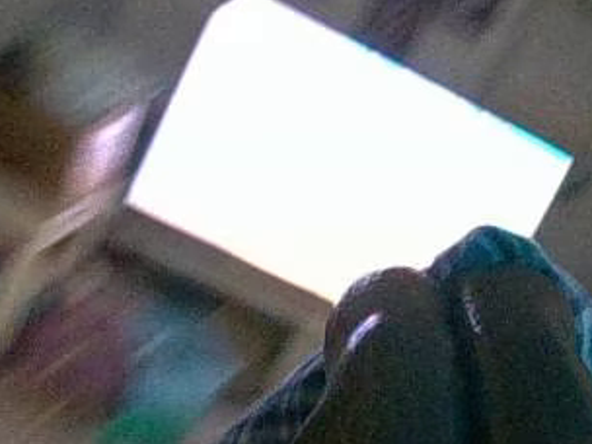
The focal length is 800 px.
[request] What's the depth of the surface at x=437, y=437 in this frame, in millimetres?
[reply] Approx. 62 millimetres.
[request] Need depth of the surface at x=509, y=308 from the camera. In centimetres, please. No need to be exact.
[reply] Approx. 8 centimetres.
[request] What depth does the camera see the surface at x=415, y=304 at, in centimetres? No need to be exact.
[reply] Approx. 8 centimetres.
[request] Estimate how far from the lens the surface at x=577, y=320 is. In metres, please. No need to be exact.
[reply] Approx. 0.09 metres.
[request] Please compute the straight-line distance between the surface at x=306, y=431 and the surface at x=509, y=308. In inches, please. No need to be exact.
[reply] Approx. 1 inch.
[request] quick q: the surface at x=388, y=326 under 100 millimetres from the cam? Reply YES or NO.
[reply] YES.
